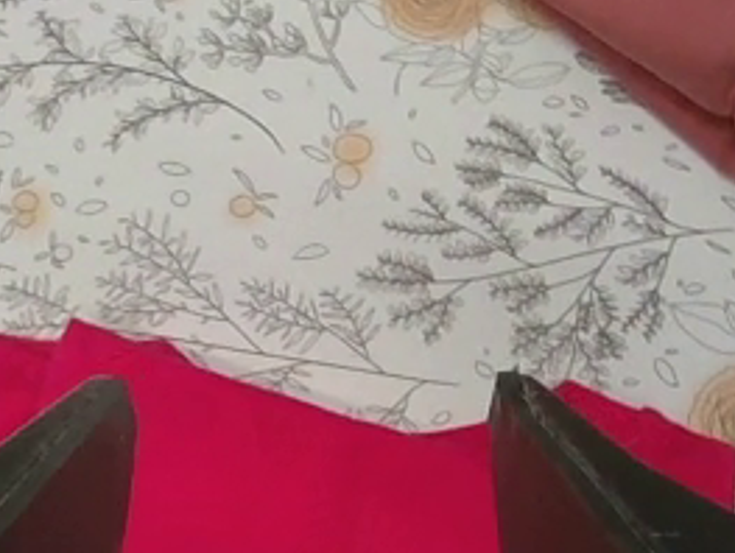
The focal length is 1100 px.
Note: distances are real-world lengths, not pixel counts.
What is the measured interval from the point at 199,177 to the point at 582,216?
130mm

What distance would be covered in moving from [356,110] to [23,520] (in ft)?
0.977

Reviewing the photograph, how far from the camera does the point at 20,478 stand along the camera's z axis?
10.1 cm

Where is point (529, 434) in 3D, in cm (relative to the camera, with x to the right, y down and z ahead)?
(1.8, 1.8, 12.3)

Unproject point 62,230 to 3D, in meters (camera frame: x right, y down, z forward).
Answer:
(-0.107, -0.016, 0.379)

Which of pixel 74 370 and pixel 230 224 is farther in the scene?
pixel 230 224

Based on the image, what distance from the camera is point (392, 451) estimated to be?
13.11 inches

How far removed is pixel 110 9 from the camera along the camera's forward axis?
1.309 ft

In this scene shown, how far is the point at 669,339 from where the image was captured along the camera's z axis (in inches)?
13.78

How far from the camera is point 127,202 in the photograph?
0.379m

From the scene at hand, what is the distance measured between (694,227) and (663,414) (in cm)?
6.2

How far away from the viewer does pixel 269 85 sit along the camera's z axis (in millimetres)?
385

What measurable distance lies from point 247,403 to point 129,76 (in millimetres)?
132

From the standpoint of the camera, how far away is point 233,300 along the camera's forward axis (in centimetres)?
36.7

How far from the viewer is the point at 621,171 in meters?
0.365

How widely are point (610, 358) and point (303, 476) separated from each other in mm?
103

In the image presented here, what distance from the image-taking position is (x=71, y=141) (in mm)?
387

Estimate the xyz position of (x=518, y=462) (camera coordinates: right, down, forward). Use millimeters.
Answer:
(17, 22, 129)
